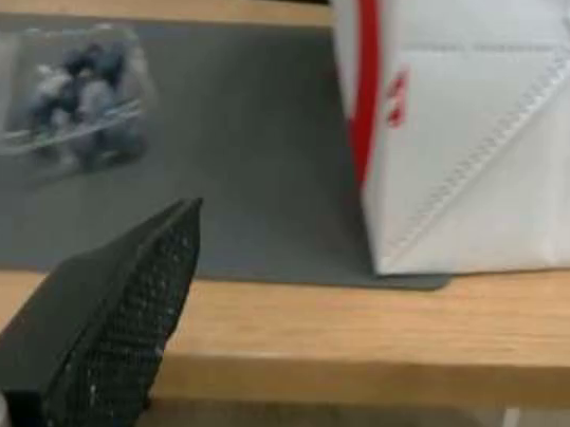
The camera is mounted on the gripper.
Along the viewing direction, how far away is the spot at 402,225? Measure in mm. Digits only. 260
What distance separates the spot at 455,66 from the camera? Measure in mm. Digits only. 229
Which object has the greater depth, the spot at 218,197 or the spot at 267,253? spot at 218,197
